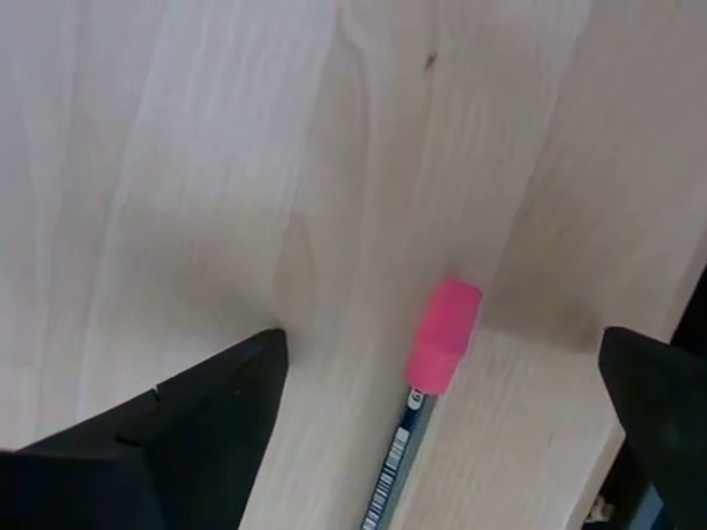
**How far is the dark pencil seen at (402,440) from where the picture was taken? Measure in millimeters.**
117 mm.

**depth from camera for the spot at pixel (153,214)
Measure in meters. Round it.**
0.11 m.

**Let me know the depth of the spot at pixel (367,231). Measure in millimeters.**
105 mm.

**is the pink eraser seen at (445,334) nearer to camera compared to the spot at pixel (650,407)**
No.

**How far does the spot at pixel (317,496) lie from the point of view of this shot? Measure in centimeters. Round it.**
12 cm.

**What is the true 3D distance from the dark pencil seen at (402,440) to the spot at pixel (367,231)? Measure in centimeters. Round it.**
5 cm.

